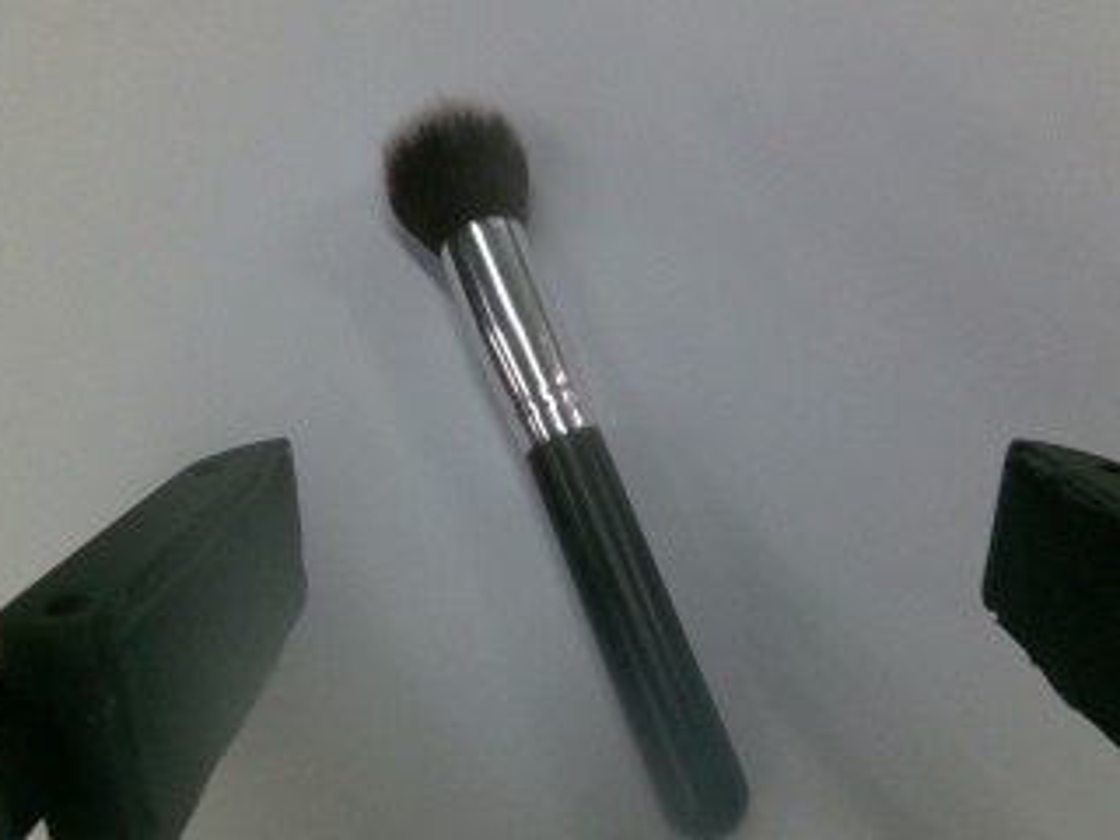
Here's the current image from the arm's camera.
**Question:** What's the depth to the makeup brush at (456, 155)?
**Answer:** 16 centimetres

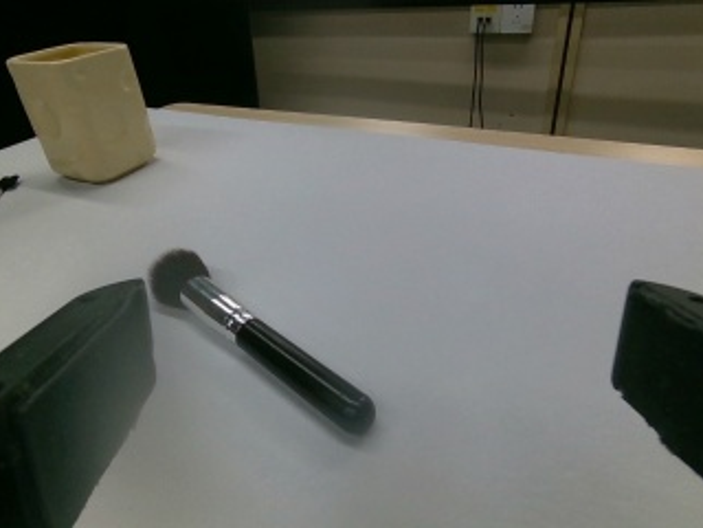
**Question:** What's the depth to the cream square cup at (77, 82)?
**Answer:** 39 centimetres

